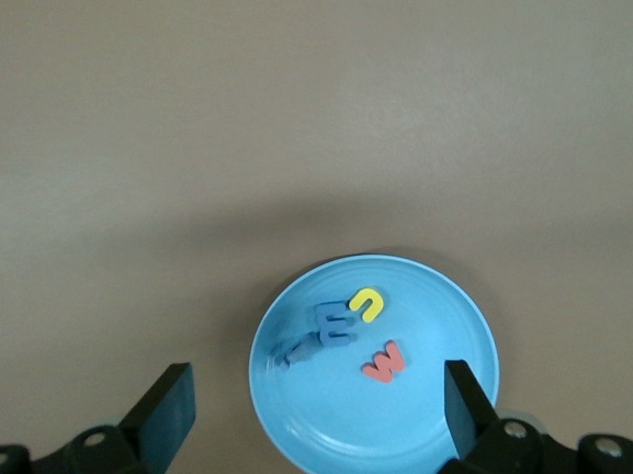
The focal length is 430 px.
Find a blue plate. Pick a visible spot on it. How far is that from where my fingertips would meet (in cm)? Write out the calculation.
Where the fingertips would meet: at (320, 367), depth ≈ 16.4 cm
Blue plate: at (337, 419), depth ≈ 36.1 cm
Forward = object depth - fingertip depth = 36.1 - 16.4 = 19.7 cm
Right of the fingertips ≈ 0.2 cm
Down from the fingertips ≈ 11.7 cm
Straight-line distance = √(forward² + right² + down²) = √(19.7² + 0.2² + 11.7²) = 22.9 cm
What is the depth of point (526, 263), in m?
0.347
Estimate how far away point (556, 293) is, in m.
0.349
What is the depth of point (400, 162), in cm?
34.2
